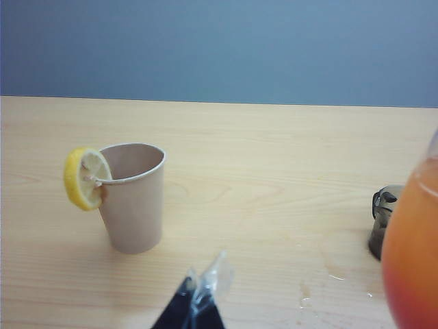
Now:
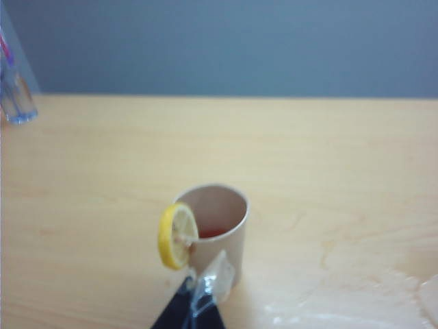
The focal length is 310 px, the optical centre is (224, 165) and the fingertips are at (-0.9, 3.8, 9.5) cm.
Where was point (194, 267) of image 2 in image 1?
[107, 219]
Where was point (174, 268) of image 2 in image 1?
[82, 207]
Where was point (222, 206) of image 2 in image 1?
[142, 162]
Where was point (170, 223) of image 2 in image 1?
[78, 158]
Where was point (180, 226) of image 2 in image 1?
[92, 168]
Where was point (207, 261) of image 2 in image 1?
[120, 210]
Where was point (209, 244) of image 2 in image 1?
[119, 185]
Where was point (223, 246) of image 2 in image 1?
[136, 190]
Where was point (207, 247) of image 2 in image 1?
[118, 191]
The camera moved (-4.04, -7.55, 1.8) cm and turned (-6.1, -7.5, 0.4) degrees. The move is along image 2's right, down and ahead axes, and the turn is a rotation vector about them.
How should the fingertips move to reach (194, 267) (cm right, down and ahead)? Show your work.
In image 1: (107, 219)
Lens distortion: small
With the camera's turn undone = (107, 219) rotated by (6.1, 7.5, -0.4) degrees = (153, 185)
Parallax in y = 185 − 267 = -82 px
Pixels from centre = 185 − 165 = 20 px
Depth = (focal length × move down − pixels from centre × move ahead) / parallax = (310 × (-7.55) − 20 × 1.8) / (-82) = (-2340.5 − 36) / (-82) = -2376.5 / (-82) = 29.0 cm
Right of the camera = (x − centre x) × depth / focal length = (194 − 224) × 29.0 / 310 = -2.8 cm
Down from the camera = (y − centre y) × depth / focal length = (267 − 165) × 29.0 / 310 = 9.5 cm
From the fingertips = (right, down, depth) − fingertips = (-2.8, 9.5, 29.0) − (-0.9, 3.8, 9.5) = (-1.9, 5.7, 19.5) cm
Between the fingers? no
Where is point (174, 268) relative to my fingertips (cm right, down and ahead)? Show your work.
In image 1: (82, 207)
Lens distortion: small
With the camera's turn undone = (82, 207) rotated by (6.1, 7.5, -0.4) degrees = (130, 173)
Parallax in y = 173 − 268 = -95 px
Pixels from centre = 173 − 165 = 8 px
Depth = (focal length × move down − pixels from centre × move ahead) / parallax = (310 × (-7.55) − 8 × 1.8) / (-95) = (-2340.5 − 14.4) / (-95) = -2354.9 / (-95) = 24.8 cm
Right of the camera = (x − centre x) × depth / focal length = (174 − 224) × 24.8 / 310 = -4.0 cm
Down from the camera = (y − centre y) × depth / focal length = (268 − 165) × 24.8 / 310 = 8.2 cm
From the fingertips = (right, down, depth) − fingertips = (-4.0, 8.2, 24.8) − (-0.9, 3.8, 9.5) = (-3.1, 4.4, 15.3) cm
Between the fingers? no
